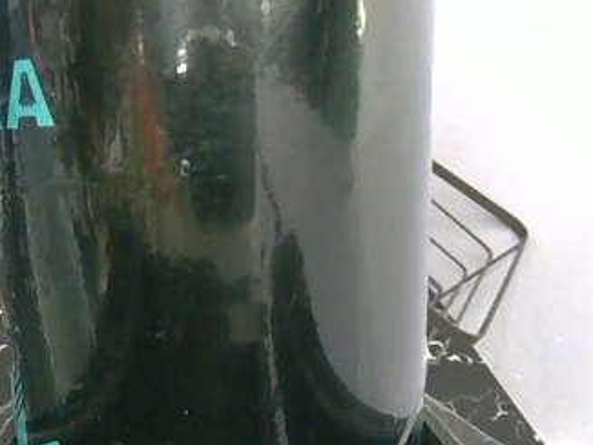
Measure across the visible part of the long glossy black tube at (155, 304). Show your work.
Physical span ≈ 5.7 cm
Edges: (6, 304), (426, 304)
Span in pixels = 426 − 6 = 420 px
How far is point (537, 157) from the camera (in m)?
0.635
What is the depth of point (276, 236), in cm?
8.4
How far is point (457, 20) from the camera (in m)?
0.690
